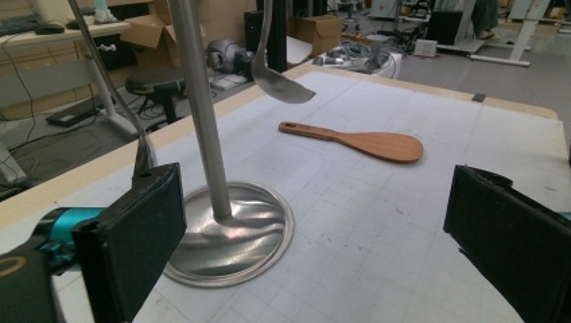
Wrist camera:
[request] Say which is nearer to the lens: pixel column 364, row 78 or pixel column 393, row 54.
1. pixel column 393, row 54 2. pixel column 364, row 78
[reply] 2
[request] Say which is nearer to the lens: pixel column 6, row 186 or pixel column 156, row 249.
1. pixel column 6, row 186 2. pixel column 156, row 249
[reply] 2
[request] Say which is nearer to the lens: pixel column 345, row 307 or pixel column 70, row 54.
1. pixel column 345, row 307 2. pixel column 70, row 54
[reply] 1
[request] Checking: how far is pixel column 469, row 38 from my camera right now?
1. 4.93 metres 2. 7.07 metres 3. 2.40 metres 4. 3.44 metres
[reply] 4
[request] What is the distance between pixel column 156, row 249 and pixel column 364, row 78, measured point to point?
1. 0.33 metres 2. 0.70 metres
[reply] 2
